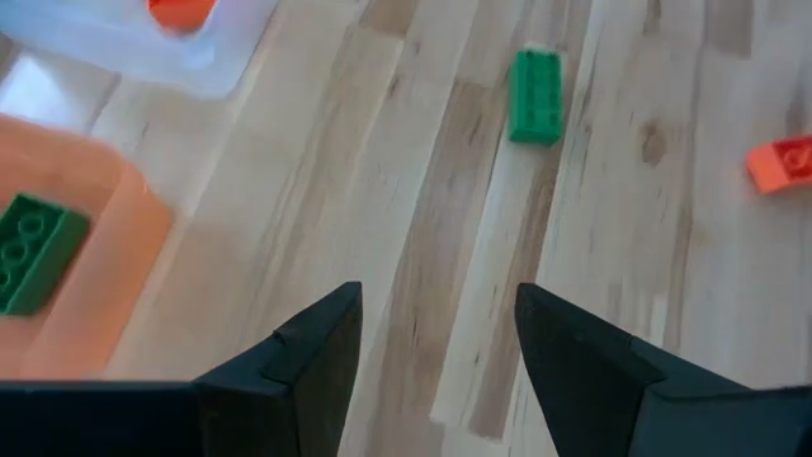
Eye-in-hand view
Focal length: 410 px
The lateral shift required before the jaws line up with the orange block near (779, 160) is twenty-four centimetres right.
Along the gripper's pointing direction, the orange block near (779, 160) lies ahead of the fingertips by eighteen centimetres.
Horizontally, the orange tub near (60, 166) is offset from the gripper to the left.
Lining my fingers up with the green block near (537, 113) takes a sideways move of seven centimetres right.
